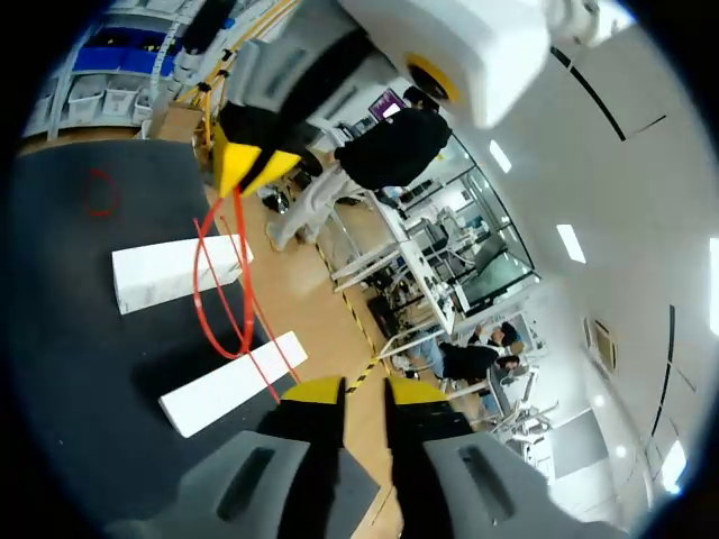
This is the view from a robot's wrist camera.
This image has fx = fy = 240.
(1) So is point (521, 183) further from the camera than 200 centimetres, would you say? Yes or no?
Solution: Yes
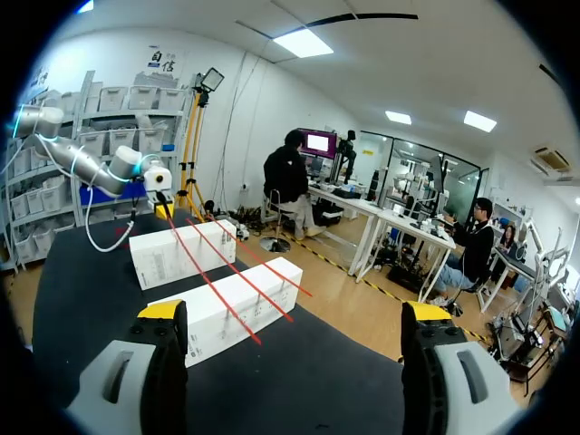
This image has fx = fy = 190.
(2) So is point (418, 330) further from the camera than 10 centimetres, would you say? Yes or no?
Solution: No
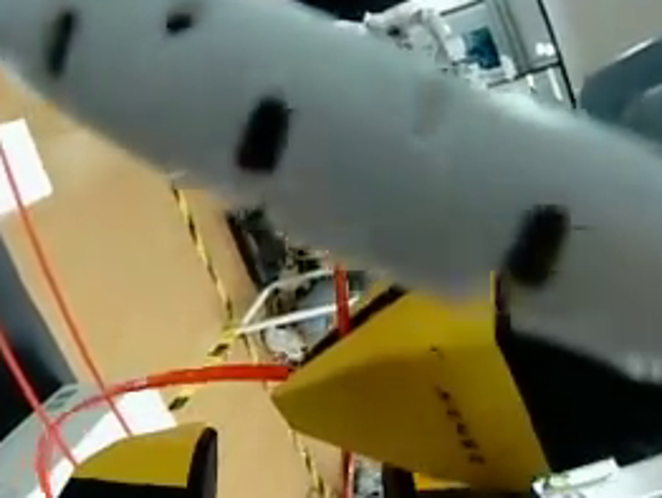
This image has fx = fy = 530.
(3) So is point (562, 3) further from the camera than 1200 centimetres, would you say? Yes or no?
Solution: No
